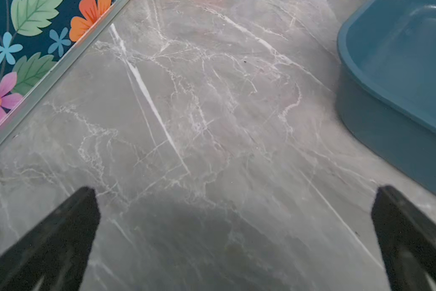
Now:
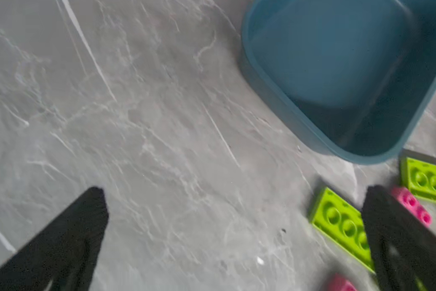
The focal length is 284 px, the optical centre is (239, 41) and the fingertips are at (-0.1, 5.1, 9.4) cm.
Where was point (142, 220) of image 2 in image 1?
out of view
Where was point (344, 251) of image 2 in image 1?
out of view
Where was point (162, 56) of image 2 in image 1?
[241, 118]
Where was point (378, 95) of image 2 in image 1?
out of view
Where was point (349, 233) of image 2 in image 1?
out of view
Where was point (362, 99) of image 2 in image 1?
out of view
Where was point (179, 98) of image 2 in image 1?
[269, 166]
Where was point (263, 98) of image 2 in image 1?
[387, 158]
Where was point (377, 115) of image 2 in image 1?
out of view
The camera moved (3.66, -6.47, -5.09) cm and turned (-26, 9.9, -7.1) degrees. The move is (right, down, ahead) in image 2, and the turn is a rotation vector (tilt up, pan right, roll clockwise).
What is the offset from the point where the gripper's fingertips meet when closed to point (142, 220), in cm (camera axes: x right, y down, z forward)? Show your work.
Match in image 1: out of view, so can't triangulate
Depth ≈ 22.5 cm
Right of the camera ≈ -7.7 cm
Down from the camera ≈ 13.3 cm
Offset = (right, down, depth) - fingertips = (-7.7, 13.3, 22.5) - (-0.1, 5.1, 9.4) = (-7.6, 8.2, 13.1) cm
Would the fingertips close on that exact spot? no
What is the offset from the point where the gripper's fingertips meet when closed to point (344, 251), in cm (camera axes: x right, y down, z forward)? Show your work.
Match in image 1: out of view, so can't triangulate
Depth ≈ 24.5 cm
Right of the camera ≈ 9.2 cm
Down from the camera ≈ 17.1 cm
Offset = (right, down, depth) - fingertips = (9.2, 17.1, 24.5) - (-0.1, 5.1, 9.4) = (9.3, 12.0, 15.1) cm
Would the fingertips close on that exact spot? no
